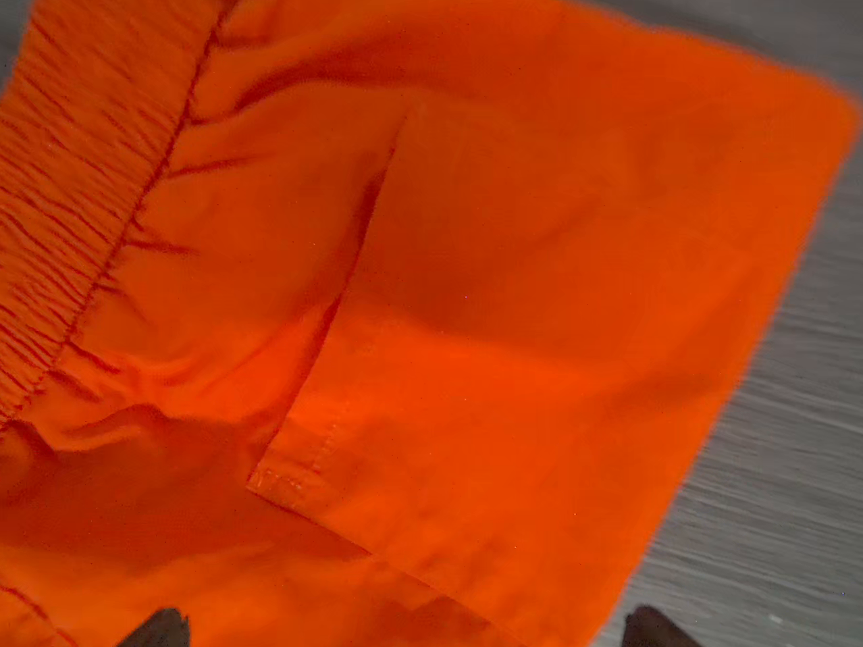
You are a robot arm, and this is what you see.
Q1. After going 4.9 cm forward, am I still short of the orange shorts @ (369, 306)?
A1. Yes.

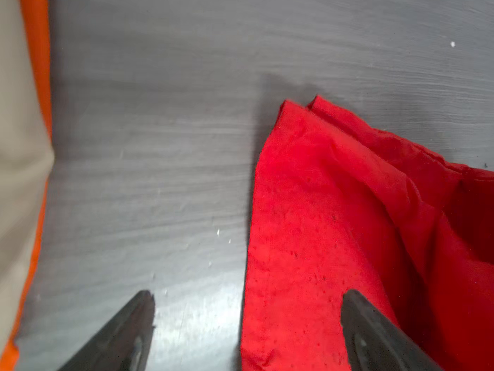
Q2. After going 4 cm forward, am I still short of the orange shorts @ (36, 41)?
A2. Yes.

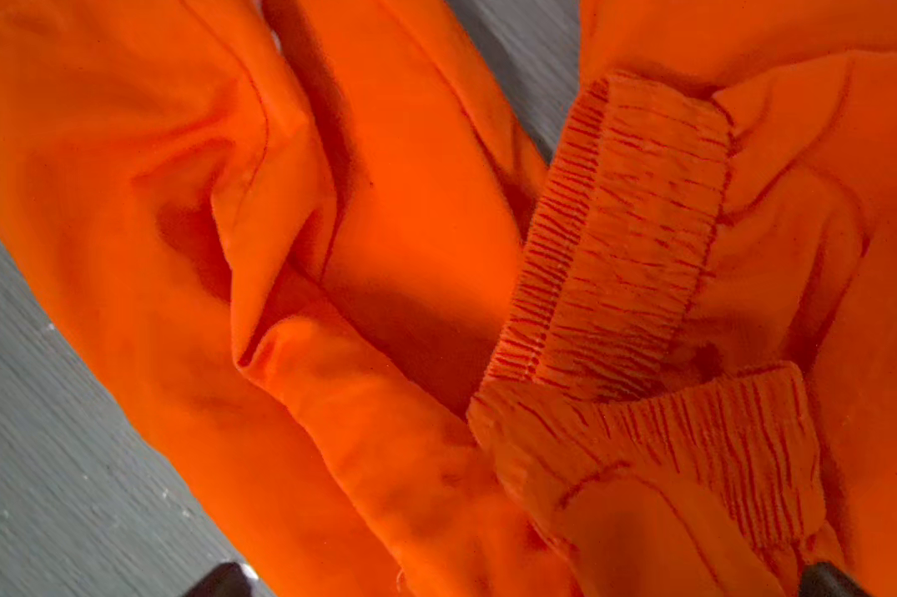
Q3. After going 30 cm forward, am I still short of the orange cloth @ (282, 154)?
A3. No.

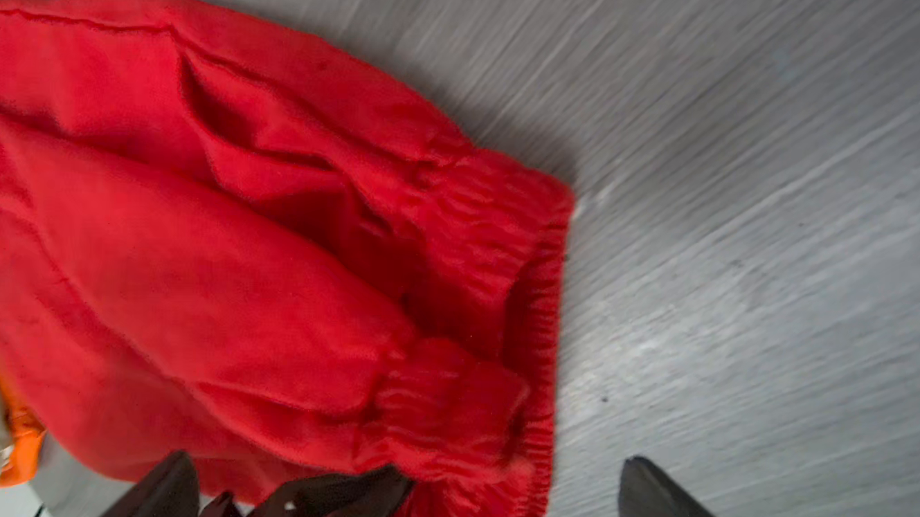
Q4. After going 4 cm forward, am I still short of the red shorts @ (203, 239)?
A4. Yes.

